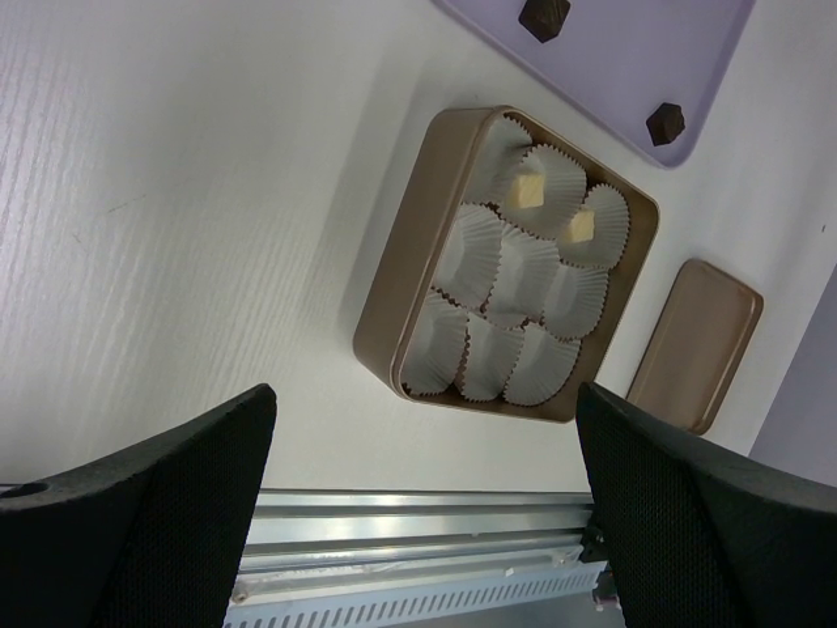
The sideways correction needed to align the end effector with the white crinkled paper cup @ (468, 262) is 3.2 cm right.
Counting only the direction the gripper points, the white crinkled paper cup @ (468, 262) is ahead of the jaw tips by 17.7 cm.
